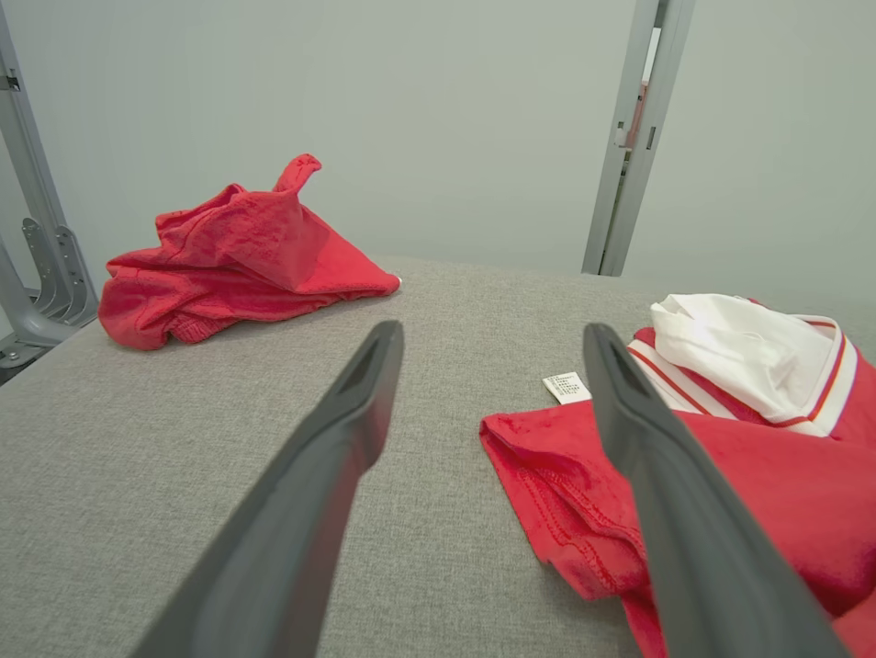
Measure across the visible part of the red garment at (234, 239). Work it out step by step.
Real size ≈ 10.1 cm
Edge pixels: (222, 191), (254, 320)
Size in the image = √((254 - 222)² + (320 - 191)²) = 133 px
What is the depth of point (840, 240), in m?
0.77
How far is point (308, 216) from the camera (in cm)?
37.4
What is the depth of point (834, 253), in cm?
78.0
